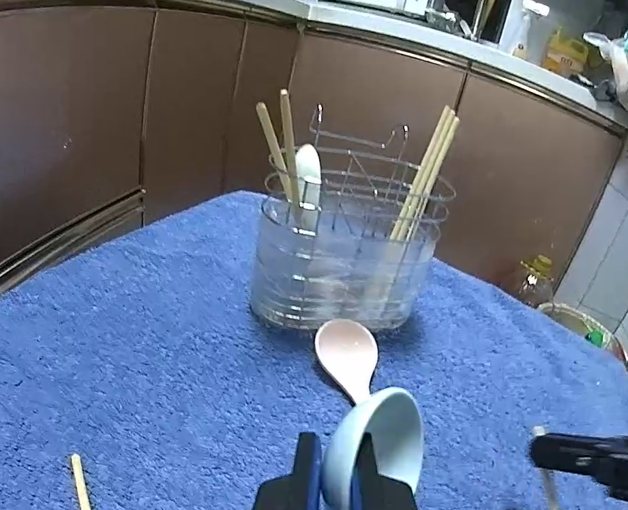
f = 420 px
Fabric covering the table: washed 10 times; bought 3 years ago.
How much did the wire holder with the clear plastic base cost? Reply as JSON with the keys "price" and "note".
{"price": null, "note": "The photo can't show what the holder cost."}
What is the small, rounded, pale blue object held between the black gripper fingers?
It looks like a small bowl or cup.
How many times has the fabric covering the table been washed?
10 times
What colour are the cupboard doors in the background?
Brown
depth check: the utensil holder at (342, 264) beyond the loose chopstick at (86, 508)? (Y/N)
Y
